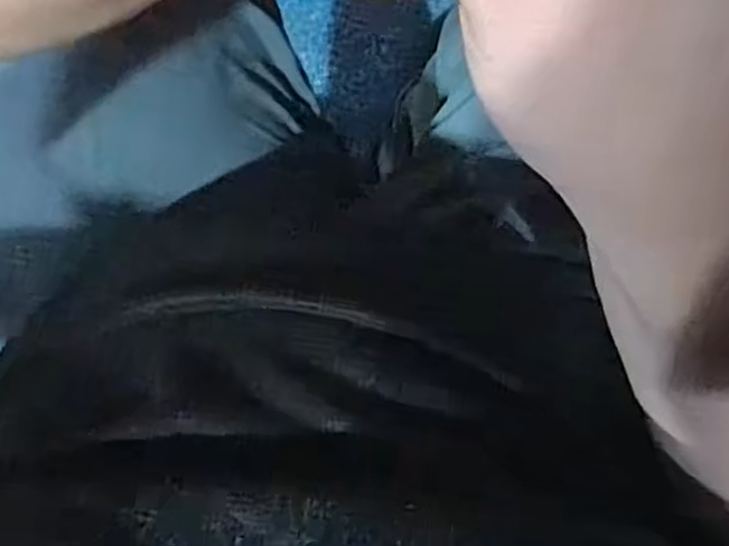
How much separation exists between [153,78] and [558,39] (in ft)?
1.194

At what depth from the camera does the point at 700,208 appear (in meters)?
0.159

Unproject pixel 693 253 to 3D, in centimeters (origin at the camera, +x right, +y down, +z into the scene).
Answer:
(7.5, -0.4, 16.9)

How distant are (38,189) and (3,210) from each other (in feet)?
0.076

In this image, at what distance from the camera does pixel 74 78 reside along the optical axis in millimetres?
452

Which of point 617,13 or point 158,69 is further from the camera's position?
point 158,69

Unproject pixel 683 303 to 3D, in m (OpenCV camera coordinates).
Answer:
(0.079, 0.008, 0.183)

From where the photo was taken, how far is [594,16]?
5.30 inches

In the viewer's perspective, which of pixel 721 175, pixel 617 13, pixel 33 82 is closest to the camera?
pixel 617 13

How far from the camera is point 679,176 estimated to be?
0.502 feet

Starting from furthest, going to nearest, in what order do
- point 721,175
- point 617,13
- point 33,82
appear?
point 33,82 > point 721,175 > point 617,13

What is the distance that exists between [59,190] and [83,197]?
13 millimetres

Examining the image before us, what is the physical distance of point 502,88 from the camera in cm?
15.2

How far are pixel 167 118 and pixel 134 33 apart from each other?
1.97 inches

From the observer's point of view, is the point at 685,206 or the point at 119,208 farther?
the point at 119,208

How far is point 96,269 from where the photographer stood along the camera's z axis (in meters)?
0.455

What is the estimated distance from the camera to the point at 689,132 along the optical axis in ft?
0.477

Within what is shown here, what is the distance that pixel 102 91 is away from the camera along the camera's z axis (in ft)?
1.499

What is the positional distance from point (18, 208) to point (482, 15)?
1.259 ft

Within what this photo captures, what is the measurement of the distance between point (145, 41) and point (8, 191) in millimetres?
117

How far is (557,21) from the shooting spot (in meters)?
0.137

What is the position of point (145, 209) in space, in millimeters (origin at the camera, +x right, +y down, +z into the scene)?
(-128, -37, 464)

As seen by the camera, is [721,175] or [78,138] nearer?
[721,175]
